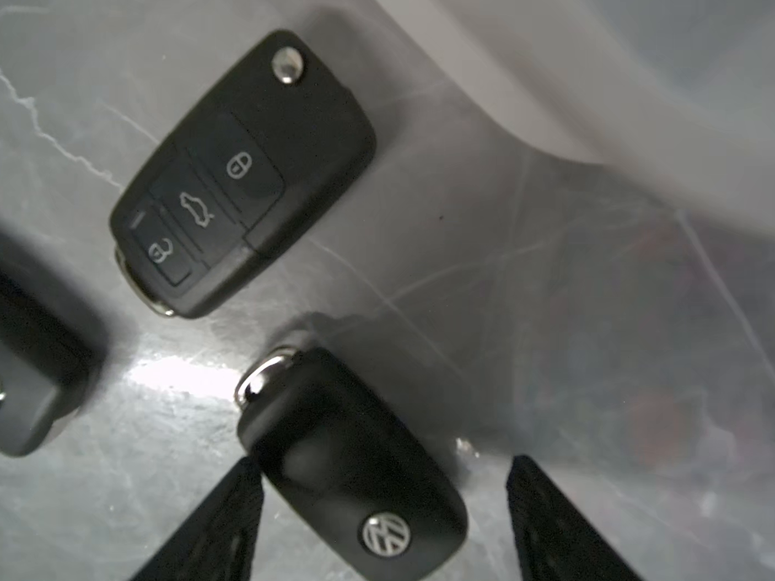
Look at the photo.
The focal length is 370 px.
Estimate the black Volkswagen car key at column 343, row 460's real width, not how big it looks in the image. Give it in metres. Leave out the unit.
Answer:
0.033
